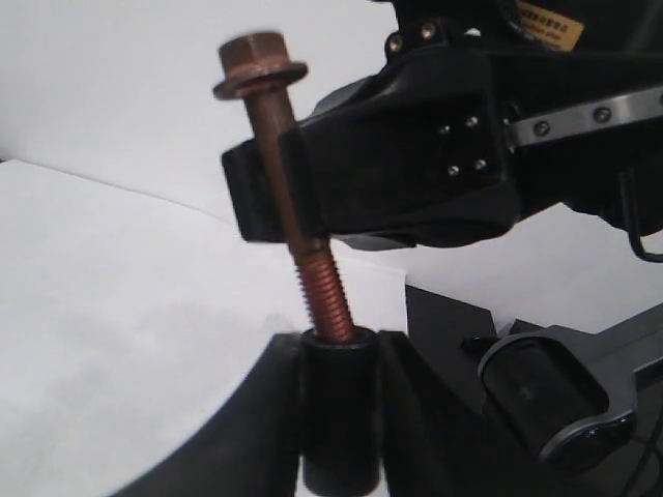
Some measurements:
* **pixel 356,105 behind the black sleeve at 337,425 (depth) (centimeters):** 3.6
* **viewer distance to pixel 427,96 (centimeters):** 13.7
* **pixel 47,103 z-depth (centimeters):** 66.0
* **lens-to-copper bolt at 271,135 distance (centimeters):** 10.7
* **larger camera distance pixel 373,96 or pixel 369,267:** pixel 369,267
